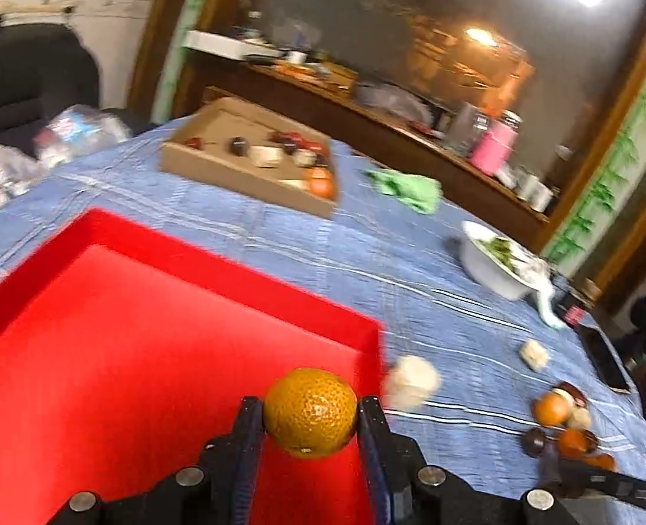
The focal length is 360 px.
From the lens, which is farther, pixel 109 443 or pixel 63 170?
pixel 63 170

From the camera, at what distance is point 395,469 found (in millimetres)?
76

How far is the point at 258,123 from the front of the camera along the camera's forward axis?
0.617 m

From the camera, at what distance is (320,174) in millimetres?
466

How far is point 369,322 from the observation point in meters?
0.257

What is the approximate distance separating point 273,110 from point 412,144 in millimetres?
401

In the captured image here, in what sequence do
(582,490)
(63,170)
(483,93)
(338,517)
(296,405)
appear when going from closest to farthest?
(296,405) < (338,517) < (582,490) < (63,170) < (483,93)

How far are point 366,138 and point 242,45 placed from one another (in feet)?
1.502

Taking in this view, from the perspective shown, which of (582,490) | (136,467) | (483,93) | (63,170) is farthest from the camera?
(483,93)

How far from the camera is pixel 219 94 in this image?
40.74 inches

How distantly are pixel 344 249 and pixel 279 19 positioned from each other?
1098 mm

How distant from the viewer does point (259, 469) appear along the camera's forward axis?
16.5cm

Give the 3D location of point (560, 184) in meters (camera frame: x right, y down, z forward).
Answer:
(0.684, -0.247, 0.879)

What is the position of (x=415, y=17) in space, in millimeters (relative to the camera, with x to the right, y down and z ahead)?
(288, -772, 921)

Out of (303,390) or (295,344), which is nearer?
(303,390)

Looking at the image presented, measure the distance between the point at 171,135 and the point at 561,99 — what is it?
1083 mm

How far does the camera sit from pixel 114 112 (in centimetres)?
102.0

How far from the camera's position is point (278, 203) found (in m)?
0.388

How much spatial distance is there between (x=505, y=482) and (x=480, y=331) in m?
0.187

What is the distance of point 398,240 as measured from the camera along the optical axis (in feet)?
1.579

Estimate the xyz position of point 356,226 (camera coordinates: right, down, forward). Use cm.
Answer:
(4.2, -4.6, 45.9)

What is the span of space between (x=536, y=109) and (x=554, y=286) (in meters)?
0.629

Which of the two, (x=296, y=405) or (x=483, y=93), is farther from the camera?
(x=483, y=93)
